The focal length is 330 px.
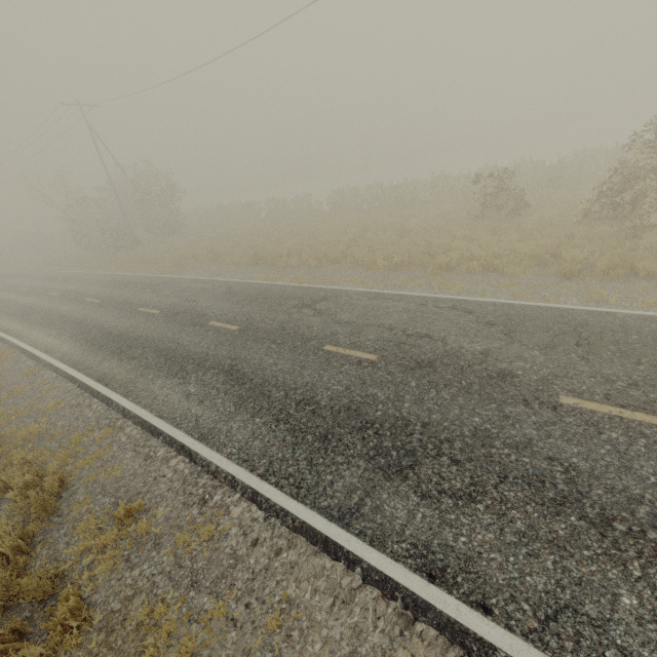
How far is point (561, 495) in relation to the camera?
165 inches

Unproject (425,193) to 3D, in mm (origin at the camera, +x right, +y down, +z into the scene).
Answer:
(7189, -10004, 24344)

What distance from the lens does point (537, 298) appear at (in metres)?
8.89

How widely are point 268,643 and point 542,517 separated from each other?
355cm

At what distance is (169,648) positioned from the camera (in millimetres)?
3861

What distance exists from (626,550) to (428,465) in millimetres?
2251

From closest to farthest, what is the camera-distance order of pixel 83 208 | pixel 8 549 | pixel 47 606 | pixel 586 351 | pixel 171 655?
pixel 171 655
pixel 47 606
pixel 8 549
pixel 586 351
pixel 83 208

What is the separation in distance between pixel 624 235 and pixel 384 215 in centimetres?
1248

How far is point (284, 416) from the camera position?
656 centimetres

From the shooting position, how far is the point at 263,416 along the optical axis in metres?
6.70

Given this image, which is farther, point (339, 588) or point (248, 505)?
point (248, 505)

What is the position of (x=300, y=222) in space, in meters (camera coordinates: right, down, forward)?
(-2.09, -7.85, 24.27)

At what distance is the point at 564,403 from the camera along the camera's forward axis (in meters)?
5.38

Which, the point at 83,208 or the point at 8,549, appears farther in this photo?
the point at 83,208

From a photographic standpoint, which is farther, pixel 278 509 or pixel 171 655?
pixel 278 509

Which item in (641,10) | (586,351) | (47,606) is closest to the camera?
(47,606)

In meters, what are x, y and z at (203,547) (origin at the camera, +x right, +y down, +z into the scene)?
(-1.83, 3.22, 4.82)

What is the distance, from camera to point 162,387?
8.47m

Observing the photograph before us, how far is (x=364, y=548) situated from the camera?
421 centimetres

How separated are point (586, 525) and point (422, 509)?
1.87 metres
